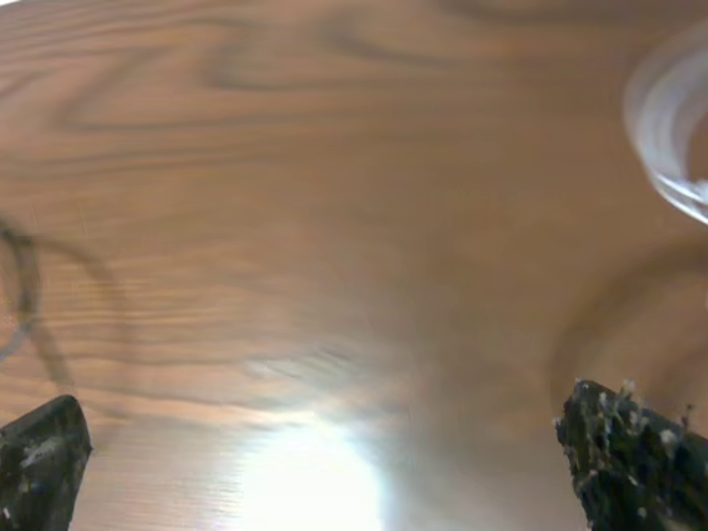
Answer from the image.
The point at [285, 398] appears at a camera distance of 13 in.
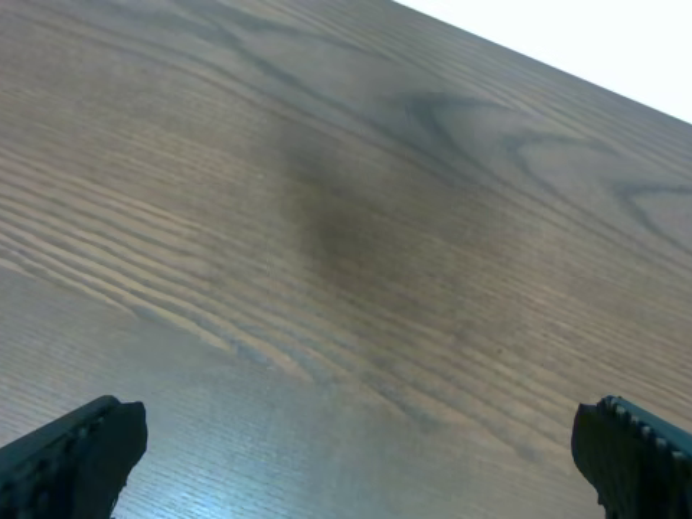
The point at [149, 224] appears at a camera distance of 14 in.
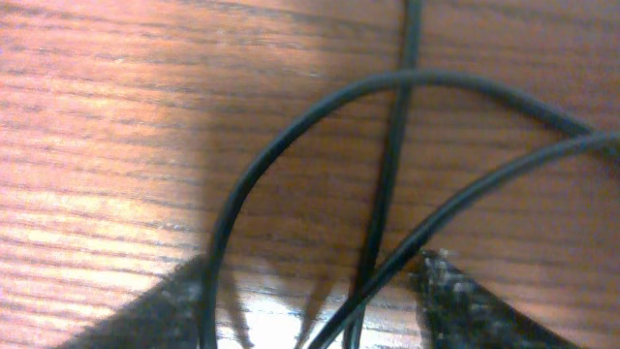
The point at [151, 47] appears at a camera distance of 4 in.
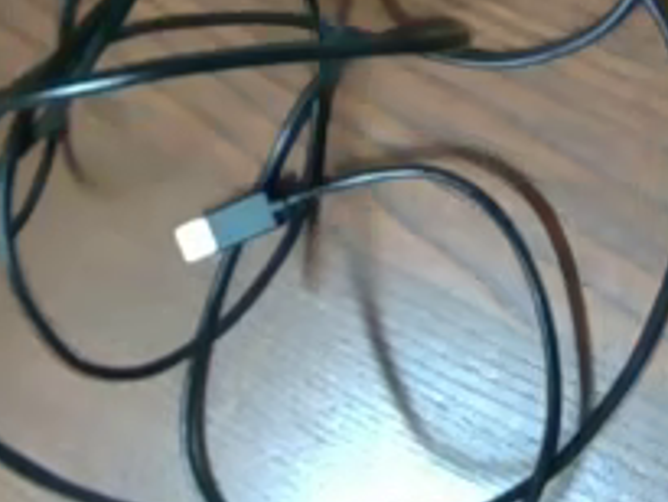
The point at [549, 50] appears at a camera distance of 13 in.
